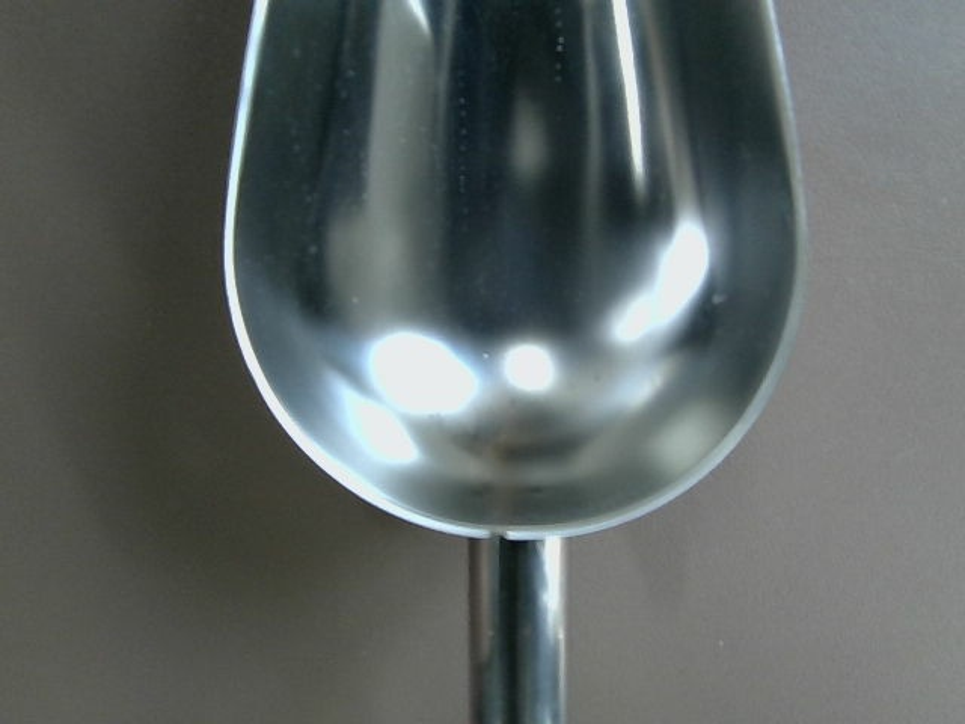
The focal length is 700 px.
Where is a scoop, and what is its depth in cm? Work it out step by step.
Pixel: (514, 248)
Edge pixels: (246, 361), (783, 361)
Span in pixels = 783 − 246 = 537 px
Physical span ≈ 9.5 cm
Depth = focal length × physical span / span in pixels = 700 × 9.5 / 537 = 12.4 cm
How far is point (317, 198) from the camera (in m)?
0.133
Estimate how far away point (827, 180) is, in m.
0.158
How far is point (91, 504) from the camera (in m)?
0.167
